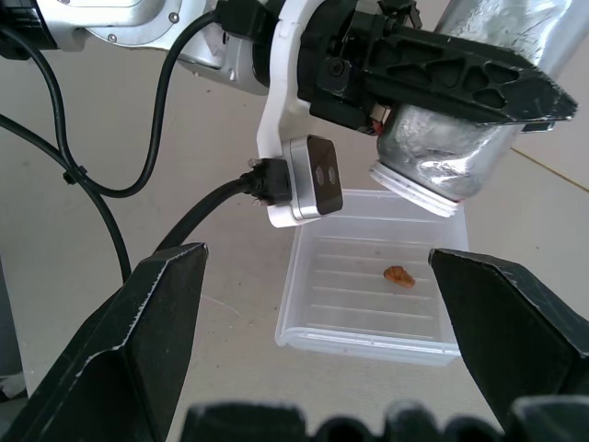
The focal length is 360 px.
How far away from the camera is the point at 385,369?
219 mm

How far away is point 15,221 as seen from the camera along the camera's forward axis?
326mm

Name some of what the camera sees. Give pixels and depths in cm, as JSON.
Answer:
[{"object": "jar", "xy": [459, 138], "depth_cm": 11.8}, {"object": "box", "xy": [367, 286], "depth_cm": 25.1}]

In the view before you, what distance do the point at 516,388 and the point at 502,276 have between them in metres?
0.021

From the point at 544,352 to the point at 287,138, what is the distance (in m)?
0.116

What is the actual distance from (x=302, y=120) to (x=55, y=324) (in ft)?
0.779

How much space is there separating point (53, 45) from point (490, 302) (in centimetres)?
21.1

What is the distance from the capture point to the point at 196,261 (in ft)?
0.311

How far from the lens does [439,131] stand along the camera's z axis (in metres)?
0.120

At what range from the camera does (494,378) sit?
0.075 metres

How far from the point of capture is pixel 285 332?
0.218 metres

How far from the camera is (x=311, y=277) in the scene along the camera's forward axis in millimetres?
261

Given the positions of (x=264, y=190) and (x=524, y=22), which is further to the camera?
(x=264, y=190)

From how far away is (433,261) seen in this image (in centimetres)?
10.5

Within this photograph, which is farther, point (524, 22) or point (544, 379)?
point (524, 22)

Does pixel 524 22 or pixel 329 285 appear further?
pixel 329 285

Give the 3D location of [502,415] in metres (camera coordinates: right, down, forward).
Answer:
(0.043, 0.040, 0.074)

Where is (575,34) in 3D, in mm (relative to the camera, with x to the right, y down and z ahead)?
(81, -52, 105)
